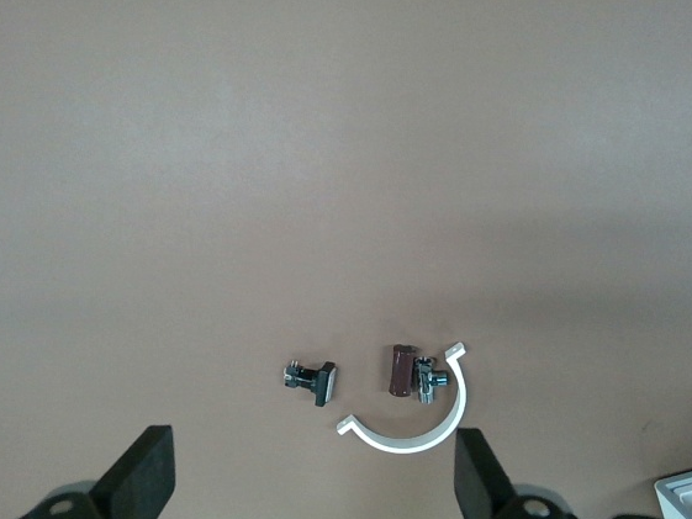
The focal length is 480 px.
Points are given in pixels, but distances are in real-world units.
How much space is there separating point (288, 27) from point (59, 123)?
0.31 m

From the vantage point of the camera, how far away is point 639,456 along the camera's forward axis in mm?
623

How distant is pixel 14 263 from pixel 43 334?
0.10m

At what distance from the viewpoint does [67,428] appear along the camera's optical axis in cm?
66.7

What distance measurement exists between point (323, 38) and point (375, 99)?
9.1 cm

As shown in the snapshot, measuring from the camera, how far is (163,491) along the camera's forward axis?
13.8 centimetres

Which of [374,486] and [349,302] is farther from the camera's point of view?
[374,486]

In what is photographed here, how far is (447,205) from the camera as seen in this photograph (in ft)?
1.92

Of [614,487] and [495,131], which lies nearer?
[495,131]

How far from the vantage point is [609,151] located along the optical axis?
0.56m

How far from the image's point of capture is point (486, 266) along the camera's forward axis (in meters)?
0.59

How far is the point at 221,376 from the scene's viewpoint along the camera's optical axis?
0.64 m

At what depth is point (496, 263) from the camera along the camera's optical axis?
1.942 ft

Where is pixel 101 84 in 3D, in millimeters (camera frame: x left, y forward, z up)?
(298, 584, 214)

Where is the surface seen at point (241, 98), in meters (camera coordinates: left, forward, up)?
(0.126, 0.577, 0.194)

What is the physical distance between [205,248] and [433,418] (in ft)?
1.23

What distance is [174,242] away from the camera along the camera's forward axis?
612 millimetres

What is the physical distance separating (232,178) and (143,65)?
0.17 metres

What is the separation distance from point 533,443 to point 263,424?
1.197 feet

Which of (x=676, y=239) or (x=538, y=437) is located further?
(x=538, y=437)

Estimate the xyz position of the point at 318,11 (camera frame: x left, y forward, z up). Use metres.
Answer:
(0.031, 0.556, 0.285)
